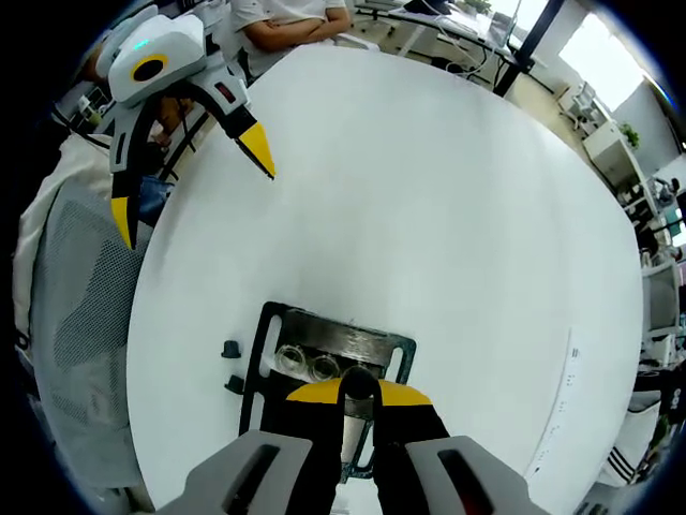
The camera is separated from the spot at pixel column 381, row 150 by 0.23 meters.
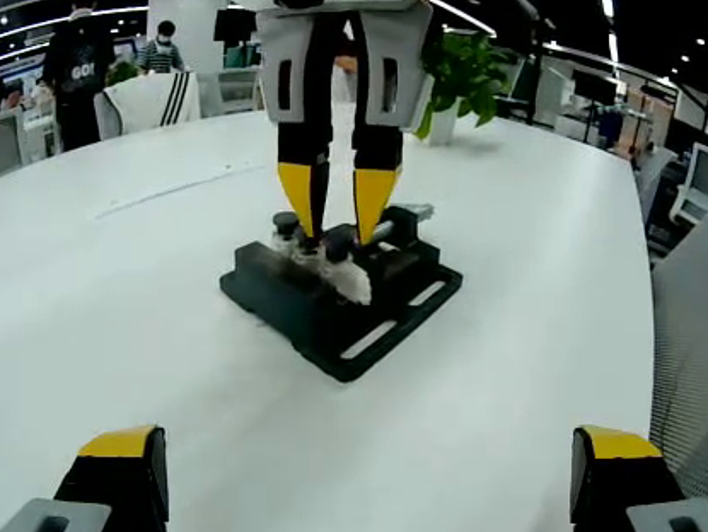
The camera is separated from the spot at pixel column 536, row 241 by 0.39 meters.
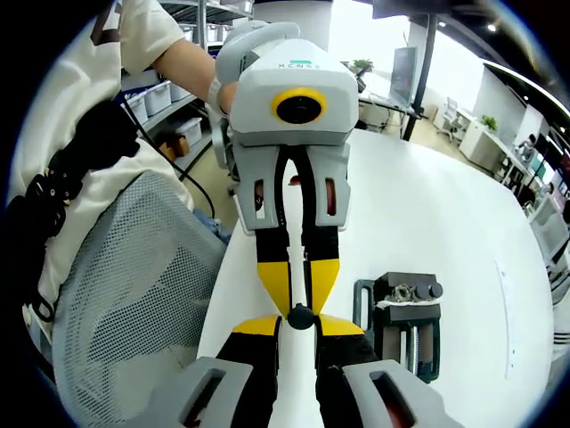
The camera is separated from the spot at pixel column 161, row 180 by 0.18 meters.
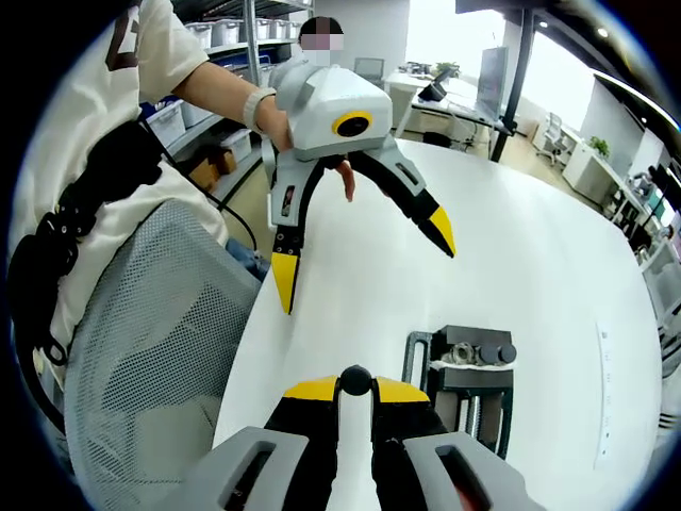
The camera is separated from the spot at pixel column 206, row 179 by 1.24 meters.
